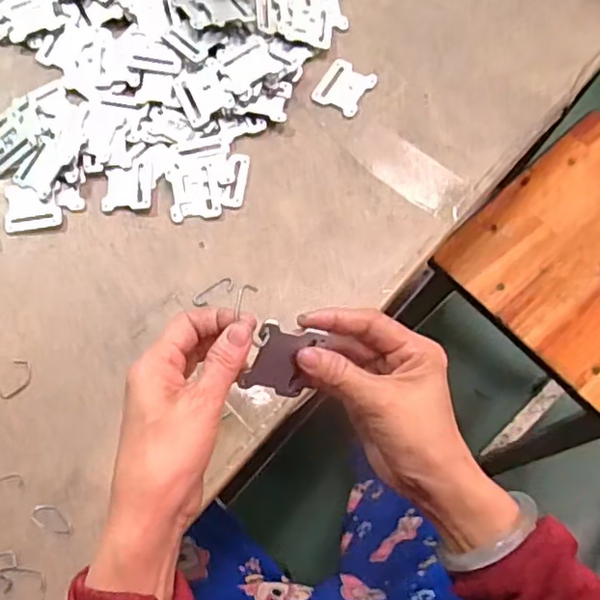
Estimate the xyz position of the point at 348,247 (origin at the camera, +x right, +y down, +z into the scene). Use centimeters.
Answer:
(3.7, -4.3, 50.9)

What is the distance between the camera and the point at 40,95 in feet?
1.72

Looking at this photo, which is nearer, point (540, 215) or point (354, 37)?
point (354, 37)

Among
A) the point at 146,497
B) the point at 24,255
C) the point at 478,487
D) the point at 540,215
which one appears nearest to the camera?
the point at 146,497

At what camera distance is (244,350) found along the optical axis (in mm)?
325

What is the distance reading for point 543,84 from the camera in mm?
576

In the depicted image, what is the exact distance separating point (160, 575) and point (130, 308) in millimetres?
239

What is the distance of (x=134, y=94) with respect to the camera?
1.765ft

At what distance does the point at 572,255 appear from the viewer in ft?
2.32

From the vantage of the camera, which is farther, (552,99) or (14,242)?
(552,99)

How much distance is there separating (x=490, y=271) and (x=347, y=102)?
0.26m

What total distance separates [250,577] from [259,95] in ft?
1.50

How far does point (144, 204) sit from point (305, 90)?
185 millimetres

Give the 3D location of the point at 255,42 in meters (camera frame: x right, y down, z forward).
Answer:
(-0.046, -0.234, 0.551)

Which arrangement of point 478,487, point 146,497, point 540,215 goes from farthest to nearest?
point 540,215 → point 478,487 → point 146,497

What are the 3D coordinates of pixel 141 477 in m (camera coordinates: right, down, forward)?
(-0.081, 0.089, 0.281)

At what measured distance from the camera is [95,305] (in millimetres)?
476

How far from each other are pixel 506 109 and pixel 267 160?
223 mm

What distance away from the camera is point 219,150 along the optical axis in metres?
0.52

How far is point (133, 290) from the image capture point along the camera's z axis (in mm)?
482

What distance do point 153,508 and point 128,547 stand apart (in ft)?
0.07

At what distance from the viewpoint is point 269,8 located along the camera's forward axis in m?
0.57

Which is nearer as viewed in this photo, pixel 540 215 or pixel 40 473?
pixel 40 473
